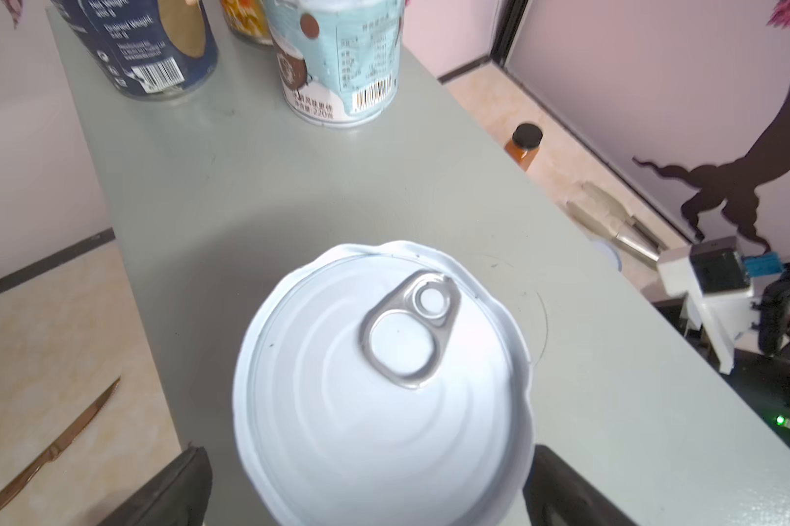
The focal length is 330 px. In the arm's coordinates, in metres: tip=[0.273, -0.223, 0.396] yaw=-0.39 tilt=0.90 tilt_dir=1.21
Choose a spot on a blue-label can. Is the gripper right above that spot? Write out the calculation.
Blue-label can: at (340, 66)
Going straight down, the gripper lands at: (359, 469)
Error right in the image ≈ -0.009 m
Error up in the image ≈ 0.170 m
Image right, in the arm's axes = (cos(yaw), sin(yaw)) = (cos(-0.39), sin(-0.39)) = (0.925, -0.380)
Image up, in the arm's axes = (-sin(yaw), cos(yaw)) = (0.380, 0.925)
Move = error right × image right + error up × image up = -0.009 × (0.925, -0.380) + 0.170 × (0.380, 0.925) = (0.056, 0.161) m
Target = tip + move = (0.273, -0.223) + (0.056, 0.161) = (0.329, -0.062) m
Distance to move = √(0.056² + 0.161²) = 0.170 m
Lined up (within 0.02 m)? 0.170 ≥ 0.02, so no
